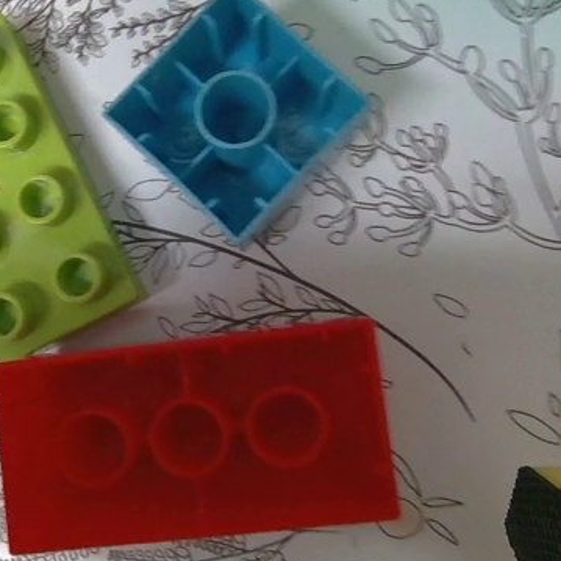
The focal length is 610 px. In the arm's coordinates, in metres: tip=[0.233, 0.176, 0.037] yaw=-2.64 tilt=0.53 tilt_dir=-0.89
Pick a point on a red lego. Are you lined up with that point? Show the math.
Red lego: pixel (252, 432)
Where the gripper would land: (230, 491)
Gap right in the image ≈ 0.003 m
Gap up in the image ≈ 0.010 m
Image right, in the arm's axes = (cos(yaw), sin(yaw)) = (cos(-2.64), sin(-2.64)) = (-0.877, -0.481)
Image up, in the arm's axes = (-sin(yaw), cos(yaw)) = (0.481, -0.877)
Move = gap right · image right + gap up · image up = 0.003 · (-0.877, -0.481) + 0.010 · (0.481, -0.877) = (0.002, -0.010) m
Target = tip + move = (0.233, 0.176) + (0.002, -0.010) = (0.235, 0.166) m
Distance to move = √(0.002² + (-0.010)²) = 0.010 m
Lined up (within 0.02 m)? 0.010 < 0.02, so yes
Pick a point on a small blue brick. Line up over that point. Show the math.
Small blue brick: pixel (238, 108)
Where the gripper would land: (230, 491)
Gap right in the image ≈ 0.002 m
Gap up in the image ≈ 0.065 m
Image right, in the arm's axes = (cos(yaw), sin(yaw)) = (cos(-2.64), sin(-2.64)) = (-0.877, -0.481)
Image up, in the arm's axes = (-sin(yaw), cos(yaw)) = (0.481, -0.877)
Move = gap right · image right + gap up · image up = 0.002 · (-0.877, -0.481) + 0.065 · (0.481, -0.877) = (0.030, -0.058) m
Target = tip + move = (0.233, 0.176) + (0.030, -0.058) = (0.263, 0.118) m
Distance to move = √(0.030² + (-0.058)²) = 0.065 m
Already lined up (within 0.02 m)? 0.065 ≥ 0.02, so no
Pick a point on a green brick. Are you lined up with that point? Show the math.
Green brick: pixel (39, 267)
Where the gripper would land: (230, 491)
Gap right in the image ≈ -0.036 m
Gap up in the image ≈ 0.038 m
Image right, in the arm's axes = (cos(yaw), sin(yaw)) = (cos(-2.64), sin(-2.64)) = (-0.877, -0.481)
Image up, in the arm's axes = (-sin(yaw), cos(yaw)) = (0.481, -0.877)
Move = gap right · image right + gap up · image up = -0.036 · (-0.877, -0.481) + 0.038 · (0.481, -0.877) = (0.050, -0.016) m
Target = tip + move = (0.233, 0.176) + (0.050, -0.016) = (0.283, 0.160) m
Distance to move = √(0.050² + (-0.016)²) = 0.052 m
Lined up (within 0.02 m)? 0.052 ≥ 0.02, so no
